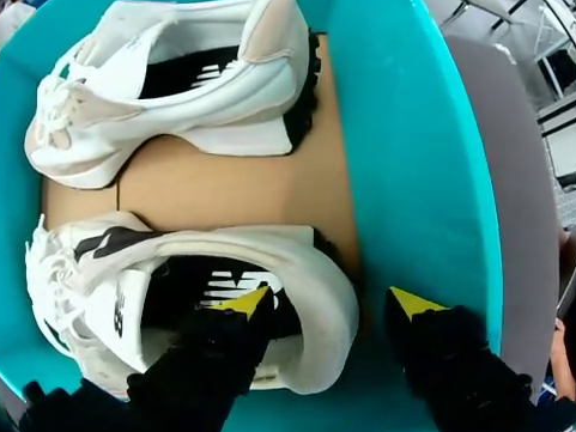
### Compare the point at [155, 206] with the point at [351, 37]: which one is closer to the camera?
Looks like the point at [351, 37].

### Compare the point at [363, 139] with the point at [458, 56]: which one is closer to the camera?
Looks like the point at [363, 139].

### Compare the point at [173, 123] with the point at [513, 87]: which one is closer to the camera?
Looks like the point at [173, 123].

